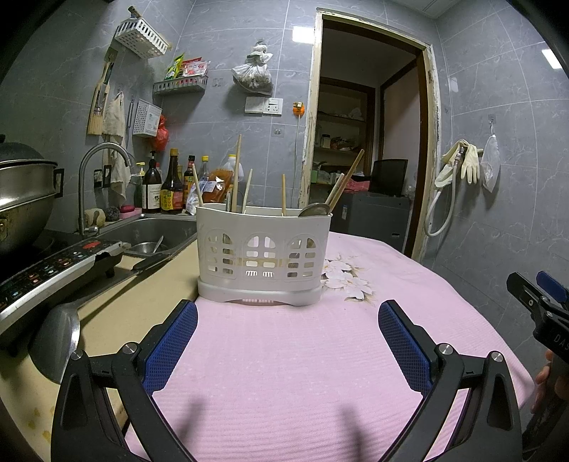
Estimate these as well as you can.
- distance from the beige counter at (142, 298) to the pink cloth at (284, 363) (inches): 8.2
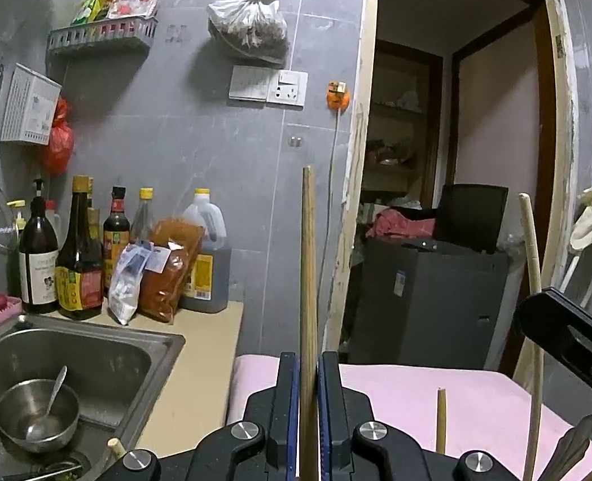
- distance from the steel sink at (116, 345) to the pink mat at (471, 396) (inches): 22.7
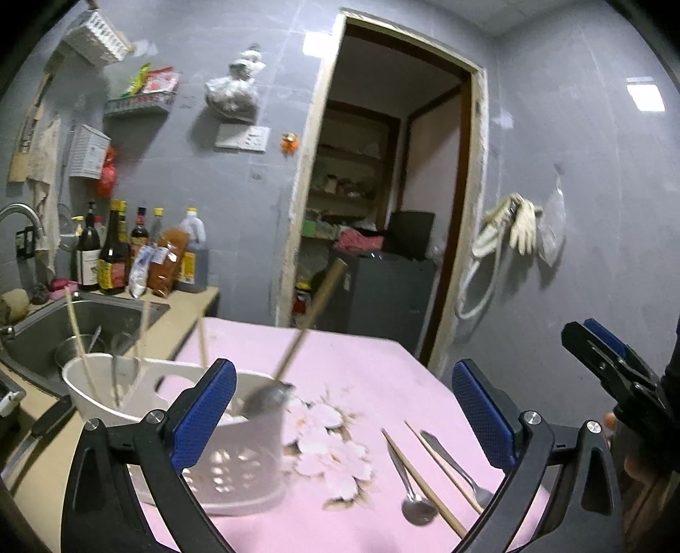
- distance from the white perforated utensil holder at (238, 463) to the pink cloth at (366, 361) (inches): 14.9
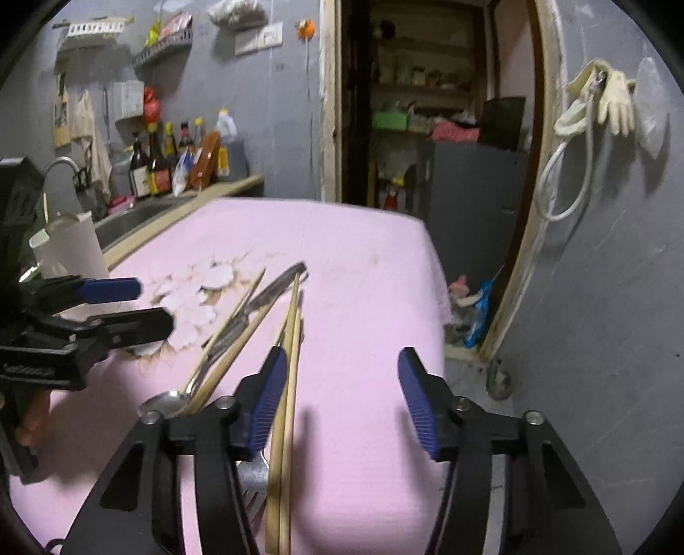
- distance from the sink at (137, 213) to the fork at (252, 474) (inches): 36.0
